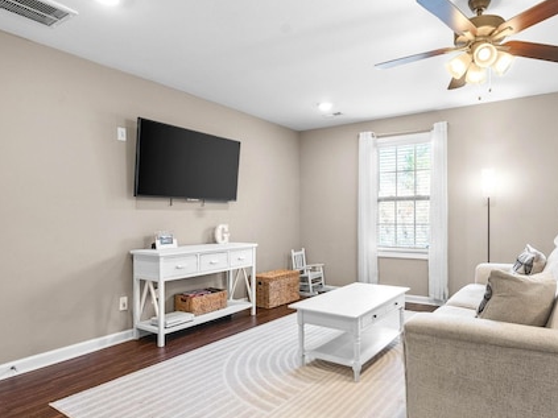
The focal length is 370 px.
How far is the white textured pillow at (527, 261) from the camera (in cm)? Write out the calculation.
Edges: (534, 247), (517, 273)
True size ≈ 23.3 cm
Size in the image = √((534 - 517)² + (273 - 247)²) = 31 px
Distance = focal length · true size / size in the image = 370 · 23.3 / 31 = 278.1 cm
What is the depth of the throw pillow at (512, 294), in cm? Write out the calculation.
Edges: (485, 292), (554, 302)
True size ≈ 31.6 cm
Size in the image = √((554 - 485)² + (302 - 292)²) = 70 px
Distance = focal length · true size / size in the image = 370 · 31.6 / 70 = 167.0 cm
